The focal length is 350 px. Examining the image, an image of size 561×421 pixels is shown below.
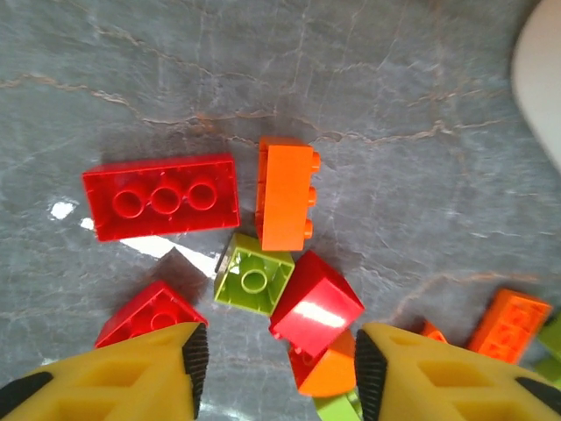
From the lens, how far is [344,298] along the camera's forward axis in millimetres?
172

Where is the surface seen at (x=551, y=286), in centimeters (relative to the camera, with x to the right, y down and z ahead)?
(19.0, 5.2, 23.5)

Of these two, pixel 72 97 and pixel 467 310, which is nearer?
pixel 72 97

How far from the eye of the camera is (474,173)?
0.648 ft

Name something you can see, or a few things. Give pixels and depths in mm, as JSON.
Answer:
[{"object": "legos", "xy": [287, 194], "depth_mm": 150}]

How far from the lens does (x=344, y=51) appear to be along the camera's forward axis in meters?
0.165

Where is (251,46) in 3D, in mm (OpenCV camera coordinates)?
(-12, -76, 158)

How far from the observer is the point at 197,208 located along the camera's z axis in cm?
15.5

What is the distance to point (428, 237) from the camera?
20.6 cm

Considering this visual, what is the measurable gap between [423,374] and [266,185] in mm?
98

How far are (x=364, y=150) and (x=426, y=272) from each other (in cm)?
9.0

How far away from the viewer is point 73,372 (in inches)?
2.50

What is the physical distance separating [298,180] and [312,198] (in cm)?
1.2

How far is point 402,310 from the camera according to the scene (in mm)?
221

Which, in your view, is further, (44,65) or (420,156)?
(420,156)

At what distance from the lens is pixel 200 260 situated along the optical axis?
0.188 meters

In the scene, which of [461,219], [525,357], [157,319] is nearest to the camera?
[157,319]
